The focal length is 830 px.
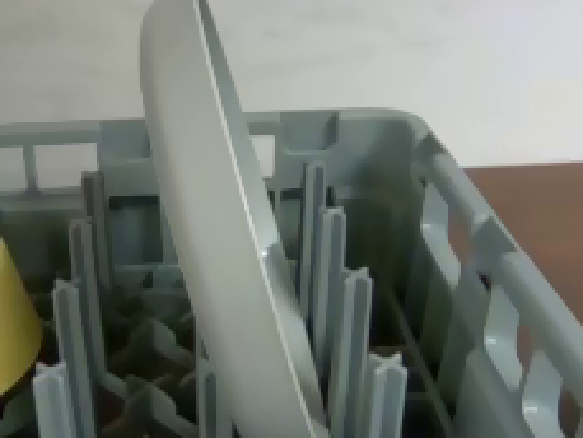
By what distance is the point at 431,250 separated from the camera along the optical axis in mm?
392

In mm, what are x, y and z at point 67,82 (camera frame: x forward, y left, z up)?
(591, 162, 99)

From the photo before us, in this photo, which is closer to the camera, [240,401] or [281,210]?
[240,401]

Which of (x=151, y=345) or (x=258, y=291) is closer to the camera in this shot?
(x=258, y=291)

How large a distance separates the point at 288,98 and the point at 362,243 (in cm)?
17.8

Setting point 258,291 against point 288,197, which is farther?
point 288,197

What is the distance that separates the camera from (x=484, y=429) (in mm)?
314

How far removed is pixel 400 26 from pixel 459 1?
4.0 cm

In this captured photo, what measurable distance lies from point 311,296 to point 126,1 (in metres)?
0.263

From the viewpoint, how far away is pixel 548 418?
11.13 inches

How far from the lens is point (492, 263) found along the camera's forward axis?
32.3 centimetres

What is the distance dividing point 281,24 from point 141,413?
1.079ft

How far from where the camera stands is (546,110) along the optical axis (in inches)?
25.53

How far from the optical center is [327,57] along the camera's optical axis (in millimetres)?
610

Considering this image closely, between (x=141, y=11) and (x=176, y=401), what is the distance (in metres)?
0.311

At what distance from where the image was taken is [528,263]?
1.009 ft

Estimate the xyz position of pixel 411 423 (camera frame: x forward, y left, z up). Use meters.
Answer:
(0.365, -0.050, -0.088)

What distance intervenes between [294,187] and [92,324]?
15.4cm

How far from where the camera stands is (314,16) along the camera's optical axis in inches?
23.47

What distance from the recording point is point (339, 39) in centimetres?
60.6

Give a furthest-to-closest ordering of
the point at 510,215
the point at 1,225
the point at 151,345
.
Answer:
the point at 510,215 > the point at 1,225 > the point at 151,345

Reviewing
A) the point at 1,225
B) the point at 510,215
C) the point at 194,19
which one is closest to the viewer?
the point at 194,19

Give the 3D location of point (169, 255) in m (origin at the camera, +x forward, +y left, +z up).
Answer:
(0.475, 0.071, -0.021)
